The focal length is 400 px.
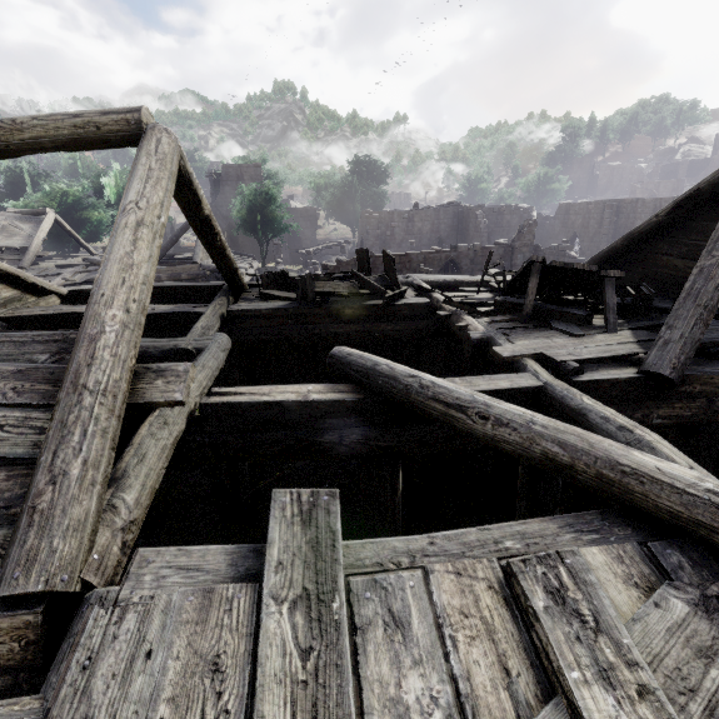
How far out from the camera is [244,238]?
4407 centimetres

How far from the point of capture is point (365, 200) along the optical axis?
54.4 meters

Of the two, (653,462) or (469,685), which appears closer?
(469,685)

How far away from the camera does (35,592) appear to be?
2.25m

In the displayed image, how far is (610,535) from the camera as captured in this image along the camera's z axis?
2842mm

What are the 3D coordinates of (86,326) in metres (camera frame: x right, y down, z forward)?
(-2.25, -0.27, 3.24)

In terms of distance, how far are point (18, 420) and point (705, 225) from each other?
35.1ft

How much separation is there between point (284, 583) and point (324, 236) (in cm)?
6829

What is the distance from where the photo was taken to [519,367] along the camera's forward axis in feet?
18.6

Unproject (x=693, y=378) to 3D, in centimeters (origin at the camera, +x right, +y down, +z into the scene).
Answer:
(438, 24, 538)

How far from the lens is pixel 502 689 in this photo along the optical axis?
2051mm

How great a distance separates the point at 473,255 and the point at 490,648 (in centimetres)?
2354

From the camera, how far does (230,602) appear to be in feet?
7.62

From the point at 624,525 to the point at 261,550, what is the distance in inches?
101

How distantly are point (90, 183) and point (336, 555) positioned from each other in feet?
126

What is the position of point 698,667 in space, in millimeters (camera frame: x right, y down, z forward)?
(1747, 1586, 2115)

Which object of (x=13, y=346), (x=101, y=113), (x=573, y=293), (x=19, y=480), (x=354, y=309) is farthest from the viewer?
(x=573, y=293)

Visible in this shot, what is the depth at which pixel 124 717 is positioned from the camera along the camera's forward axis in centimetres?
190

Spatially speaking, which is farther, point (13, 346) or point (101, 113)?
point (101, 113)

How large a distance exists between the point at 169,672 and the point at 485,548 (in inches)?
79.3

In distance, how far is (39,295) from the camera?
30.2 feet

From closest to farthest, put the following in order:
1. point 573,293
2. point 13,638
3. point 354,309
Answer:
point 13,638 → point 354,309 → point 573,293

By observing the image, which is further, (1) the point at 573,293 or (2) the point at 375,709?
(1) the point at 573,293
